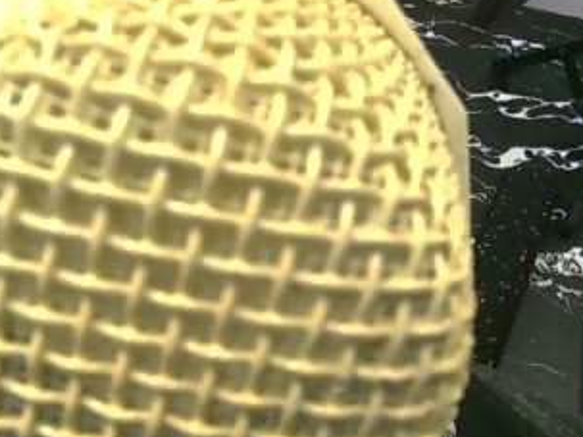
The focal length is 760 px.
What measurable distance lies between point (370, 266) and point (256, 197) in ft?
0.04

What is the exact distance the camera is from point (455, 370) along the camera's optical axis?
0.07 metres

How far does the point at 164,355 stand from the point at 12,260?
15 mm

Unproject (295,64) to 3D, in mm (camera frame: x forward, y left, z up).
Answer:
(66, 0, 13)

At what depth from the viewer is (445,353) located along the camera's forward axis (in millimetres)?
71

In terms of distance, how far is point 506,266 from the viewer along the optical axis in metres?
0.47

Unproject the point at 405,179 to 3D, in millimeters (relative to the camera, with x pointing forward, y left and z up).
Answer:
(69, -10, 3)

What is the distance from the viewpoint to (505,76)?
61.1cm

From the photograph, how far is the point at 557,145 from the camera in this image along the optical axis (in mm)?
569

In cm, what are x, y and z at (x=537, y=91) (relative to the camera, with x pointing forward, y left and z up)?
(60.5, -19.0, 9.7)

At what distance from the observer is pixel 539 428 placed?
0.353 ft

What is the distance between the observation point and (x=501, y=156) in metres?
0.56

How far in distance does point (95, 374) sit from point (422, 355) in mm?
30

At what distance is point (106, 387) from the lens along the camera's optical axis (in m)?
0.06

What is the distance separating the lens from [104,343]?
6.4 centimetres

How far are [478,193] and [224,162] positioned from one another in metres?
0.50
